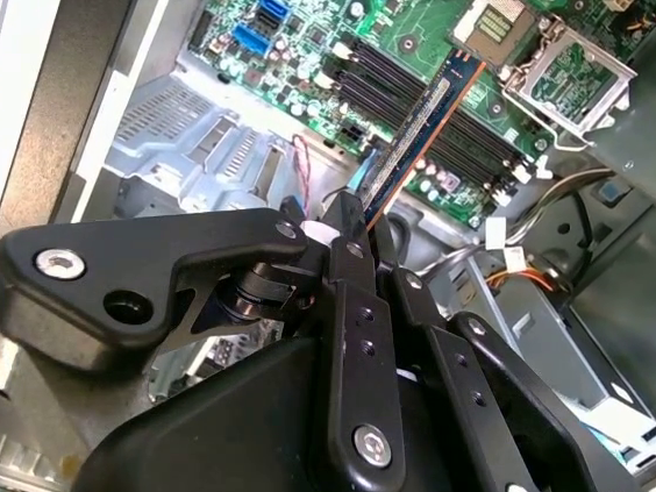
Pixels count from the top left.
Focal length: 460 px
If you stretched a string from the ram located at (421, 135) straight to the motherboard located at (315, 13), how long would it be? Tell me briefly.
The distance is about 19.1 cm.
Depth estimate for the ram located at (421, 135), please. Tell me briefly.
Its depth is about 13.3 cm.
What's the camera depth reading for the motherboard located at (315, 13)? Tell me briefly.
28.3 cm or so.
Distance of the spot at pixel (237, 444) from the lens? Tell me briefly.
Approximately 6.2 cm.
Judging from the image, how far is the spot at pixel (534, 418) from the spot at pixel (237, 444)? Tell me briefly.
About 6.4 cm, straight-line.
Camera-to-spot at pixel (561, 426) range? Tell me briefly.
Maybe 9.0 cm.
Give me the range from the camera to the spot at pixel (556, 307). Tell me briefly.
Somewhere near 31.7 cm.
